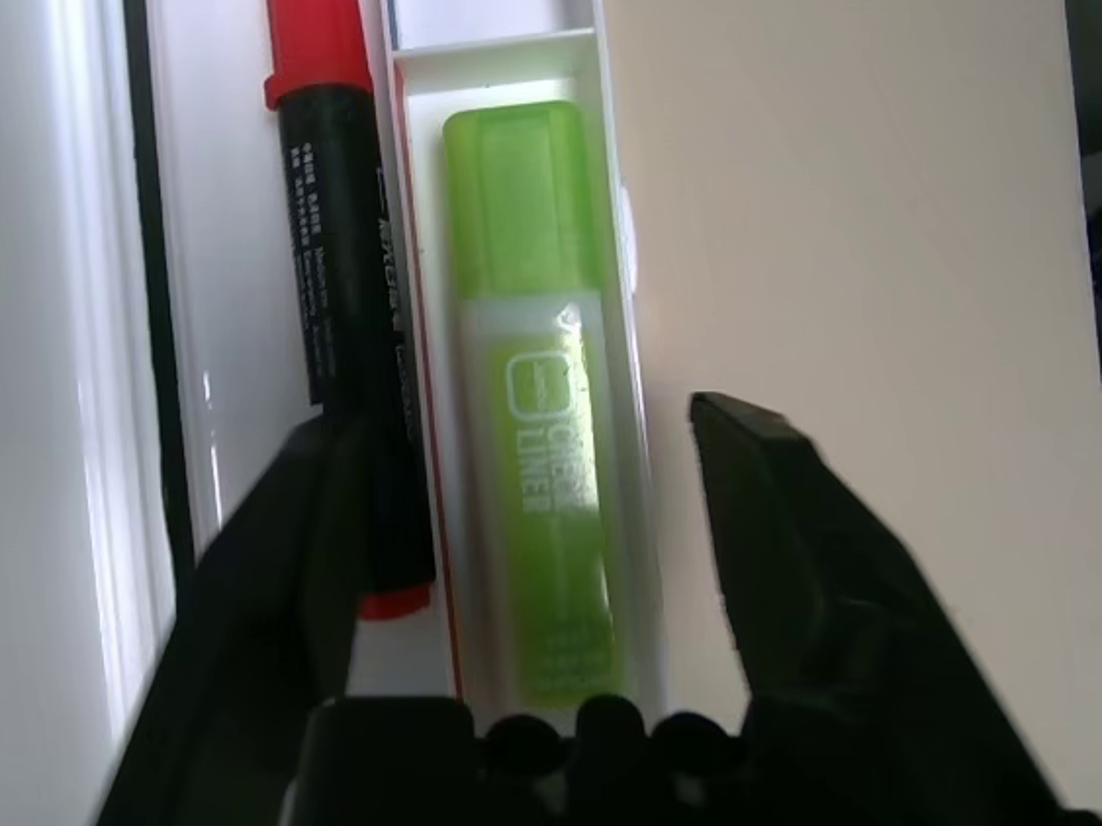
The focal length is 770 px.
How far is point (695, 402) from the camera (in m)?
0.12
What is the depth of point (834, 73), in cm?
14.6
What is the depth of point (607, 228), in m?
0.14
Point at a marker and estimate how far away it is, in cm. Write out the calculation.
Location: (321, 94)
Endpoints: (298, 277), (393, 263)
Size in the image = √((393 − 298)² + (277 − 263)²) = 96 px
Real size ≈ 1.7 cm
Depth = focal length × real size / size in the image = 770 × 1.7 / 96 = 13.6 cm
